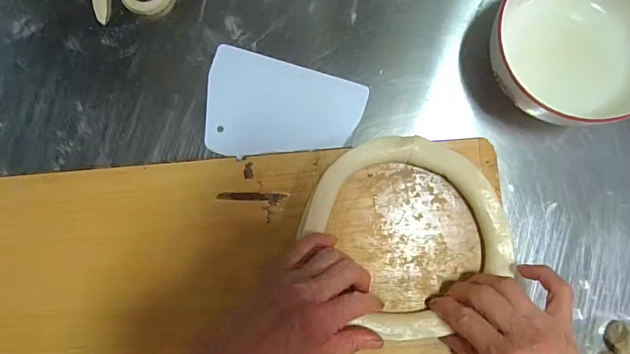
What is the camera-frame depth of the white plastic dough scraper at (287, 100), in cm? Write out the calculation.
Edge pixels: (206, 100), (367, 100)
True size across the line of sight ~ 15.3 cm
Apparent size = 367 - 206 = 161 px
Focal length ~ 420 px
Depth = focal length * true size / apparent size = 420 * 15.3 / 161 = 39.9 cm
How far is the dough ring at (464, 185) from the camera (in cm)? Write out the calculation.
Edge pixels: (337, 158), (451, 333)
True size across the line of sight ~ 18.1 cm
Apparent size = sqrt((451 - 337)**2 + (333 - 158)**2) = 209 px
Depth = focal length * true size / apparent size = 420 * 18.1 / 209 = 36.4 cm
